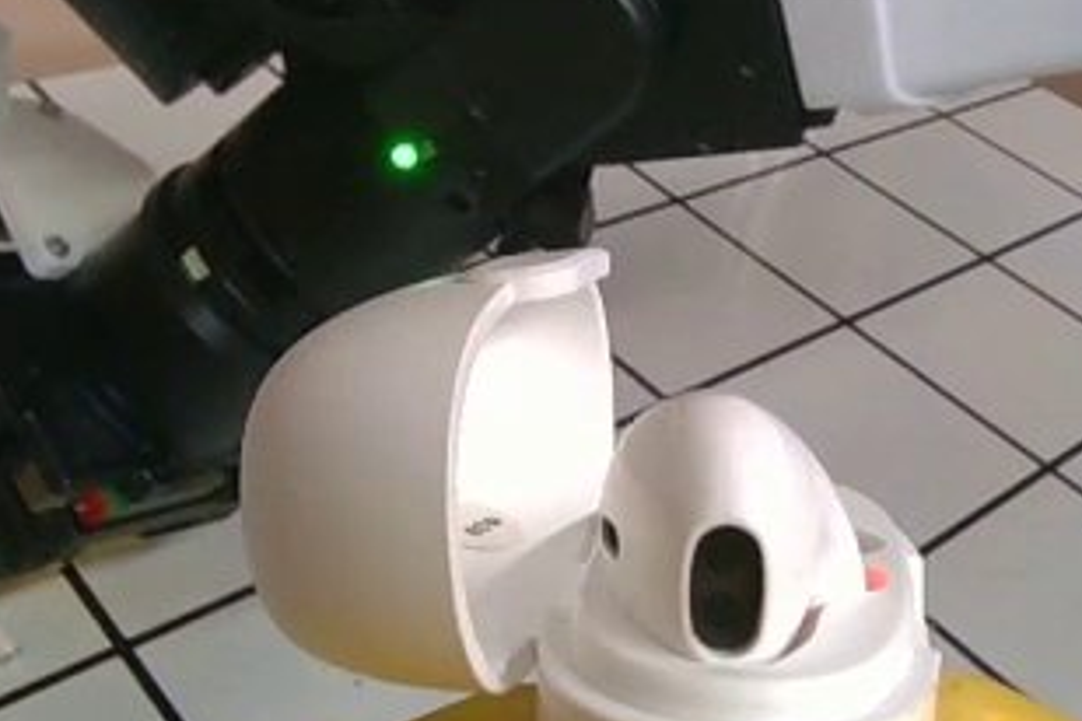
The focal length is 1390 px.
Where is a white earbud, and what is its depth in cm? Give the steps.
Location: (726, 537)
Opposite edges: (631, 429), (801, 629)
Apparent size = √((801 − 631)² + (629 − 429)²) = 262 px
Real size ≈ 1.3 cm
Depth = focal length × real size ÷ apparent size = 1390 × 1.3 ÷ 262 = 6.9 cm
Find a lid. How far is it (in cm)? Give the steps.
Location: (428, 439)
Opposite edges: (427, 285), (427, 684)
Apparent size = 684 − 285 = 399 px
Real size ≈ 2.1 cm
Depth = focal length × real size ÷ apparent size = 1390 × 2.1 ÷ 399 = 7.3 cm
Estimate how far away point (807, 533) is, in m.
0.07
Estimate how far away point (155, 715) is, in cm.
34.6
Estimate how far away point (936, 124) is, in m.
0.73
